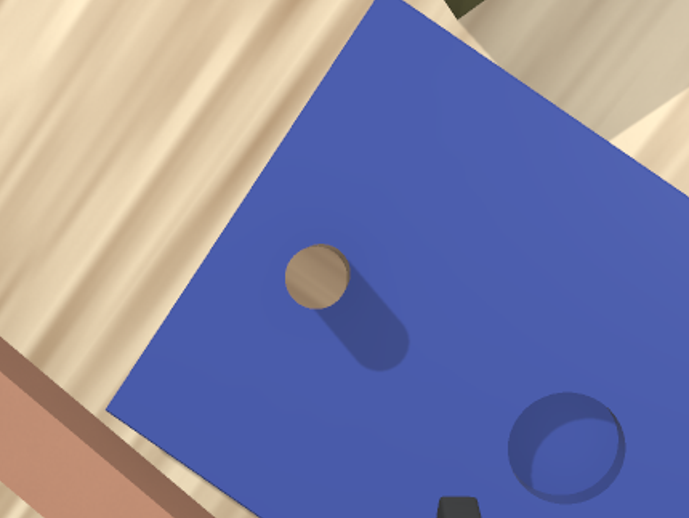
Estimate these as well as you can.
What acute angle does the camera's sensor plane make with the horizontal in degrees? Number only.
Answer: 4
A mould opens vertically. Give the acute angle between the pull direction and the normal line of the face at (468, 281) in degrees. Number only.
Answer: 0
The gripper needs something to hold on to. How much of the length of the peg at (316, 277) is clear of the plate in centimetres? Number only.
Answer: 1.2
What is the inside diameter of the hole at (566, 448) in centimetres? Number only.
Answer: 2.1
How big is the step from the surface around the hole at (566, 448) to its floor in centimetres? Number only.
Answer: 0.6
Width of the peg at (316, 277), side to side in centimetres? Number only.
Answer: 1.1
